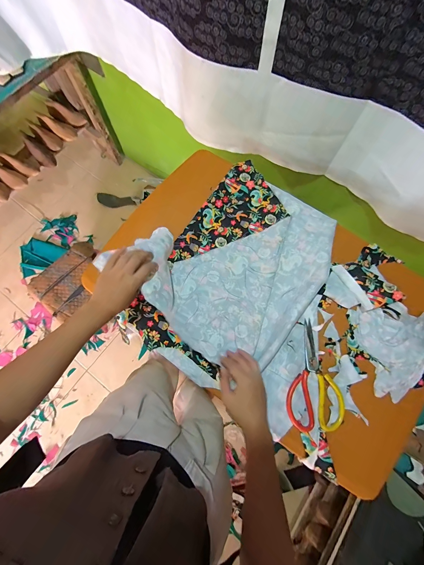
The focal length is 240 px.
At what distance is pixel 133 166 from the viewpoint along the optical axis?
138.4 centimetres

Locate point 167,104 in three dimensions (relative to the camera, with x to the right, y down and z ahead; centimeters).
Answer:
(-14.4, -58.5, 79.7)

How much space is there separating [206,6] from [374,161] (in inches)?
19.67

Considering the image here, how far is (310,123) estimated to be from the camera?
0.59 metres

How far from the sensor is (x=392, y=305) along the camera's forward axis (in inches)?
20.66

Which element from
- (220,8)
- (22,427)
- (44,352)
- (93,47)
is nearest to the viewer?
(44,352)

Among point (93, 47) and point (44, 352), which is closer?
point (44, 352)

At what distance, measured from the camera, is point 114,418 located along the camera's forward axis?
0.44 meters

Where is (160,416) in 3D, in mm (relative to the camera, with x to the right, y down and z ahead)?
(-104, 270, 489)

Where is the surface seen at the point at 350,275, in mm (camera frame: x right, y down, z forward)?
(305, -16, 535)

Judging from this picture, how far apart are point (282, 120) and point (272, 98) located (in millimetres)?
58

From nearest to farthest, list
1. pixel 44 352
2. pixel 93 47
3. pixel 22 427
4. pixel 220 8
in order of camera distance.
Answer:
pixel 44 352 < pixel 220 8 < pixel 93 47 < pixel 22 427

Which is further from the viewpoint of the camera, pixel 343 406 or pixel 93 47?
pixel 93 47

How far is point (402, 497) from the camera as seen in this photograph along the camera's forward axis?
1.703 ft

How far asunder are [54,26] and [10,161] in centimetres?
57.3

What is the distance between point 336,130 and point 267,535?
77.6 cm

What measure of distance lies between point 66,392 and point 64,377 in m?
0.07

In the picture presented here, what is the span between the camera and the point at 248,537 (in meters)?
0.31

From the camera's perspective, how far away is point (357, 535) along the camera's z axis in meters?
0.50

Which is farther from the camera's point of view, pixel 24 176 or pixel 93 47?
pixel 24 176

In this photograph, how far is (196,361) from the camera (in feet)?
1.63

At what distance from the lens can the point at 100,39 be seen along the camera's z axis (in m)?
0.80

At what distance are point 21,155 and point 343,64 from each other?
1337 mm
